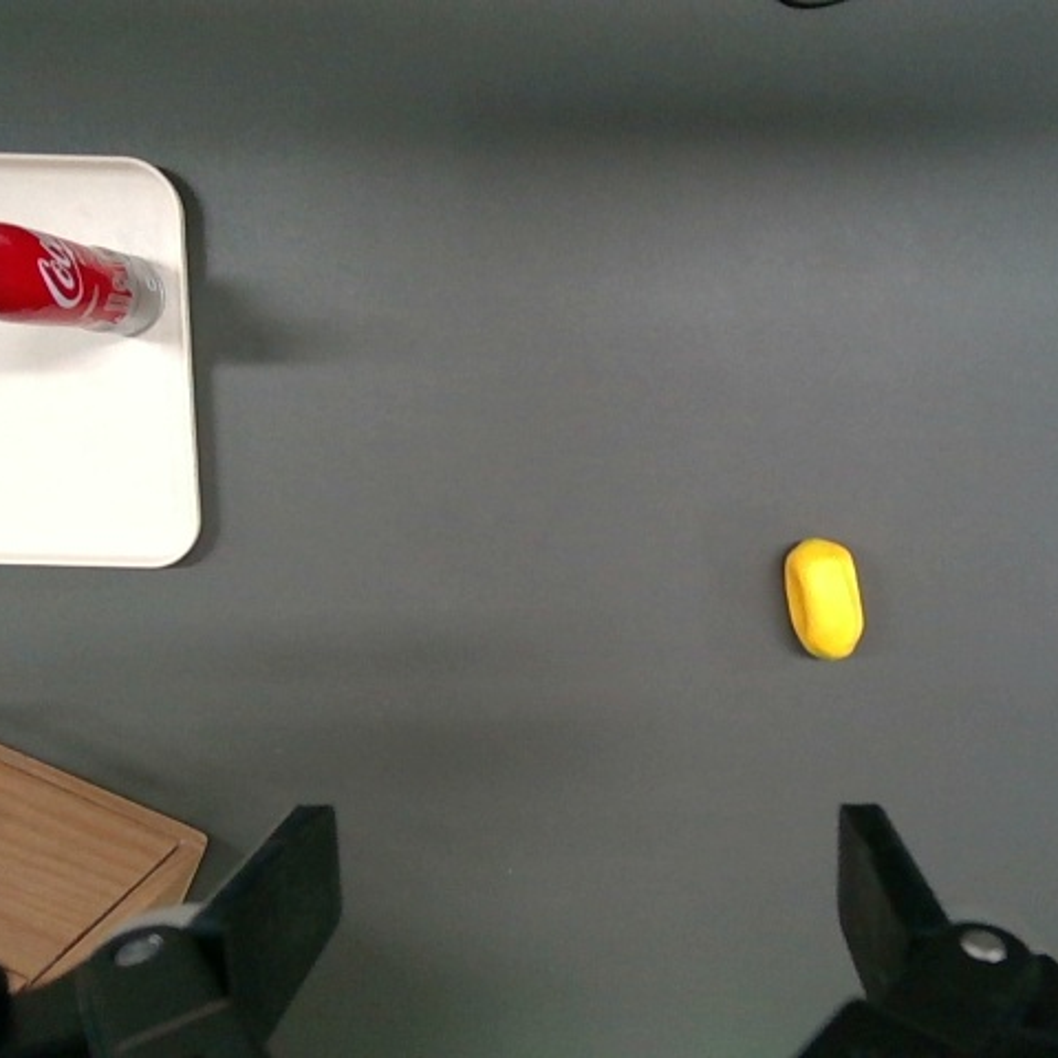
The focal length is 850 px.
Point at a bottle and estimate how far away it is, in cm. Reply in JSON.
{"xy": [12, 274], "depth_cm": 43.4}
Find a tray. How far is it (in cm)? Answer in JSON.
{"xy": [56, 430], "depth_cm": 57.1}
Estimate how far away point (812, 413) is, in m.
0.574
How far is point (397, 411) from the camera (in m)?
0.571
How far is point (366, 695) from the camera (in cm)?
60.2
